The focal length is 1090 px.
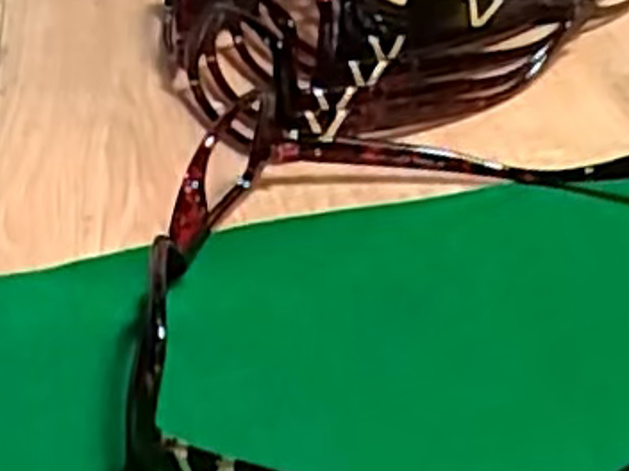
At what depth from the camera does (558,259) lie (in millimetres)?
360

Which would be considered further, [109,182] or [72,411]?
[109,182]

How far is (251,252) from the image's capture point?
365 millimetres

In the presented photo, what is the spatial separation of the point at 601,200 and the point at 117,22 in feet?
0.837

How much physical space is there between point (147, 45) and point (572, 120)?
0.623 ft

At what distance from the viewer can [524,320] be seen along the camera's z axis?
1.162ft

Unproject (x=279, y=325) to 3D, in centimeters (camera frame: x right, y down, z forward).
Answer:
(-1.1, 2.8, 34.7)

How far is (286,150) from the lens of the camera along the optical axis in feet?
1.260

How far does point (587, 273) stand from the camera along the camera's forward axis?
1.172 ft

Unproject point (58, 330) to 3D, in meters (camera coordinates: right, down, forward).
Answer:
(-0.081, 0.030, 0.347)

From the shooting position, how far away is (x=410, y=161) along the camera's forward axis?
389 mm

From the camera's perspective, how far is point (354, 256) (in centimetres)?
35.9

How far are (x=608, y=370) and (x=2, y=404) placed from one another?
185 millimetres

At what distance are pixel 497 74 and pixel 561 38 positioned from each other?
0.034 m

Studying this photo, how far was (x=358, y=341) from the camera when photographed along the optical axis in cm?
34.6

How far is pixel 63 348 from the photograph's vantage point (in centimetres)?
34.1

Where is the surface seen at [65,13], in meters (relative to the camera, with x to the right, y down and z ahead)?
(-0.122, -0.109, 0.524)

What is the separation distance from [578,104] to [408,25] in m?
0.073

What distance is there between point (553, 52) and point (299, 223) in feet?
0.455
